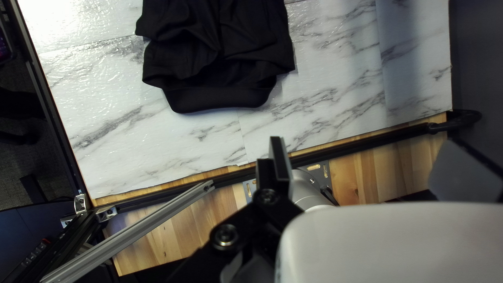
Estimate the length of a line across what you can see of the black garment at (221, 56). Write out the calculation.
Real span ≈ 26.1 cm
Endpoints: (144, 56), (293, 56)
Apparent span = 293 − 144 = 149 px
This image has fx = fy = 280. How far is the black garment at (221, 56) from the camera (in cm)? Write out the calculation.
Distance from the camera = focal length × real span / apparent span = 280 × 26.1 / 149 = 49.0 cm
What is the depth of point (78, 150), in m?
0.500
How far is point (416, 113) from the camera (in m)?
0.594
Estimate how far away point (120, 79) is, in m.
0.488
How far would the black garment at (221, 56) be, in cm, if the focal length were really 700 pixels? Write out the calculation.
Distance from the camera = focal length × real span / apparent span = 700 × 26.1 / 149 = 122.6 cm
